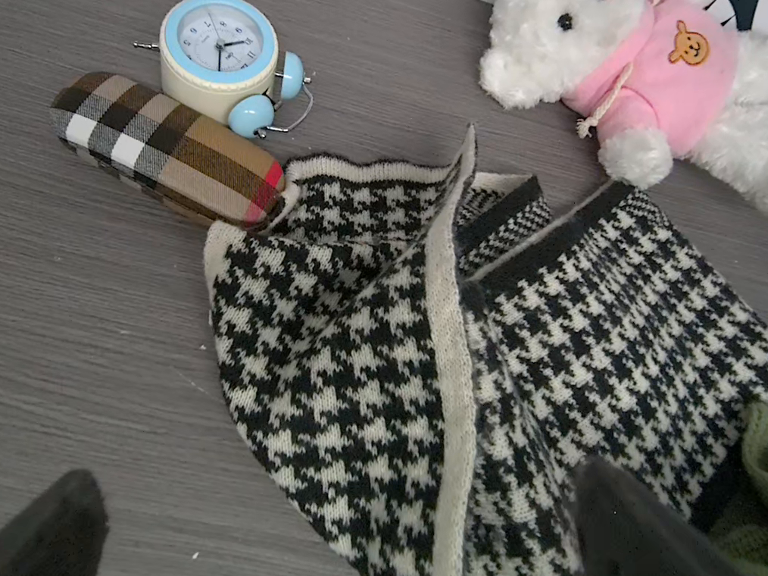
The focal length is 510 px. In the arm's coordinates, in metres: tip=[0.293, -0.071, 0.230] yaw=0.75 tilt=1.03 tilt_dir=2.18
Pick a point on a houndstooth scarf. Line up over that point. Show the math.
Houndstooth scarf: at (379, 363)
Where the gripper would land: (242, 530)
Error right in the image ≈ 0.060 m
Error up in the image ≈ 0.071 m
Image right, in the arm's axes = (cos(yaw), sin(yaw)) = (cos(0.75), sin(0.75)) = (0.732, 0.682)
Image up, in the arm's axes = (-sin(yaw), cos(yaw)) = (-0.682, 0.732)
Move = error right × image right + error up × image up = 0.060 × (0.732, 0.682) + 0.071 × (-0.682, 0.732) = (-0.005, 0.093) m
Goal = tip + move = (0.293, -0.071) + (-0.005, 0.093) = (0.288, 0.022) m
Distance to move = √((-0.005)² + 0.093²) = 0.093 m
Lined up before moving (within 0.02 m)? 0.093 ≥ 0.02, so no
